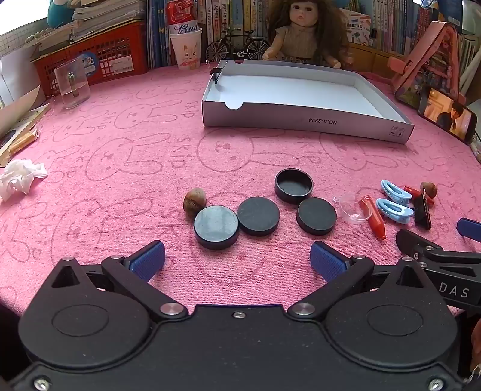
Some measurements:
How far does the camera sit from the brown nut? (Unit: inches) Digits only. -> 6.9
width of the brown nut? (Unit: inches) Digits only. -> 0.9
